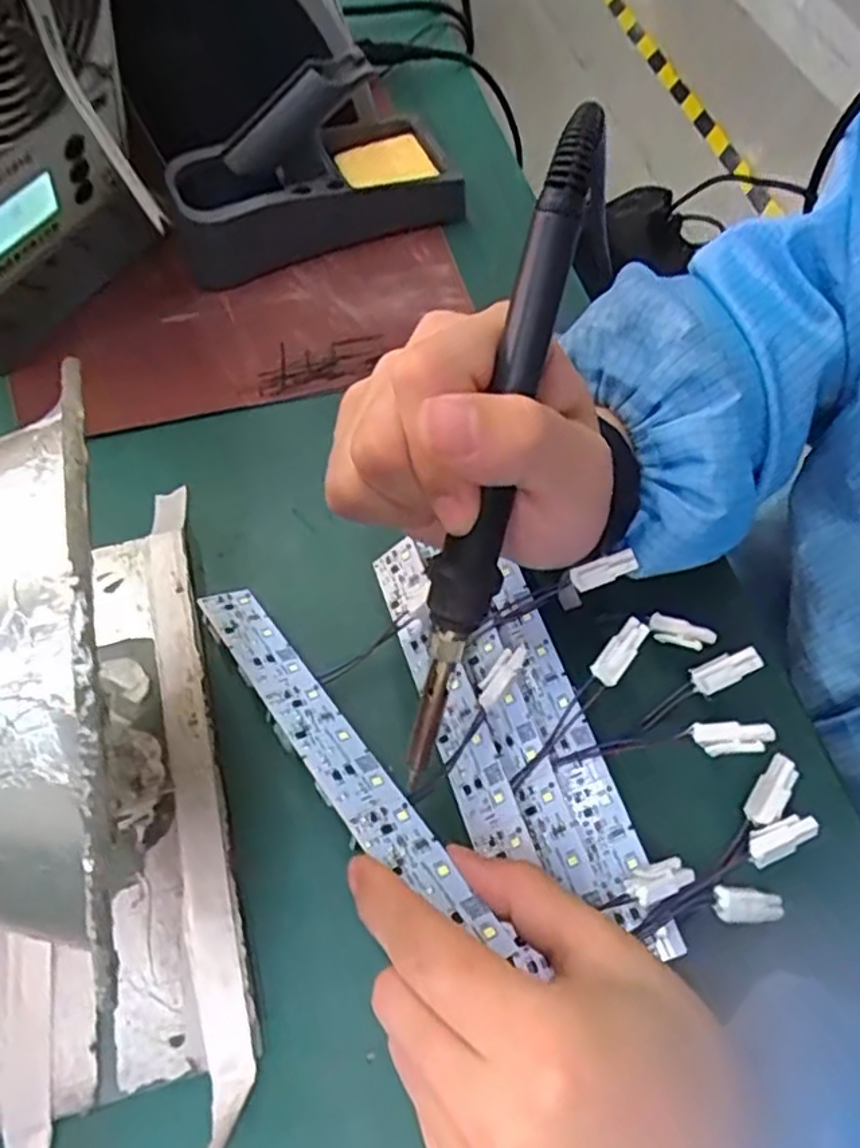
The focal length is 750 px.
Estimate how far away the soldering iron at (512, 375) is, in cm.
21.5
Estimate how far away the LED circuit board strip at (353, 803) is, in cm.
27.7
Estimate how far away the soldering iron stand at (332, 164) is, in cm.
43.4
